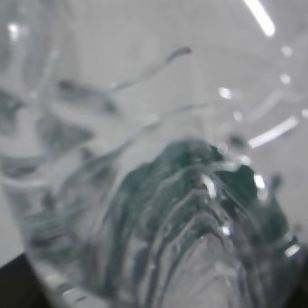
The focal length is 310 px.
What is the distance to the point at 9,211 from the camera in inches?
10.54

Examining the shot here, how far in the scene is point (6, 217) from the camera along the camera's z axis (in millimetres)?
265

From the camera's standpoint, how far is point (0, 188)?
25.9cm

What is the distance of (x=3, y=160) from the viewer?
24.9cm
